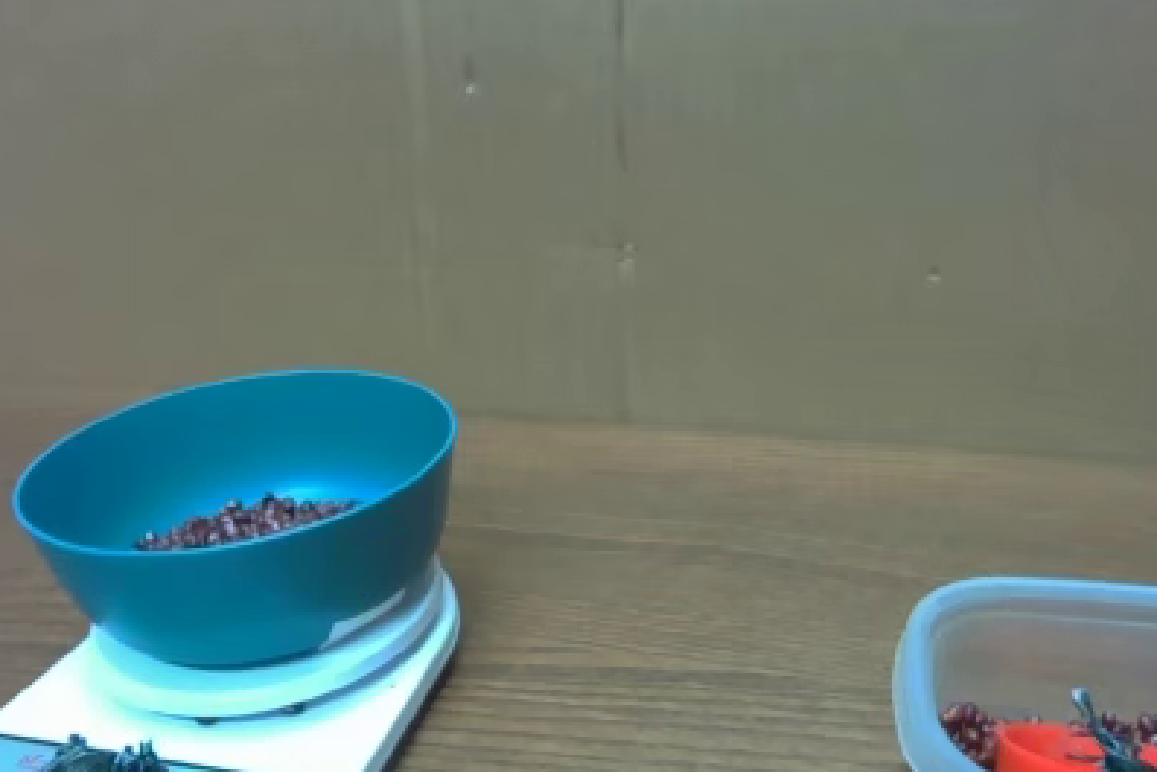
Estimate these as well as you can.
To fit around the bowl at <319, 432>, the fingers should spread 13.9 centimetres.
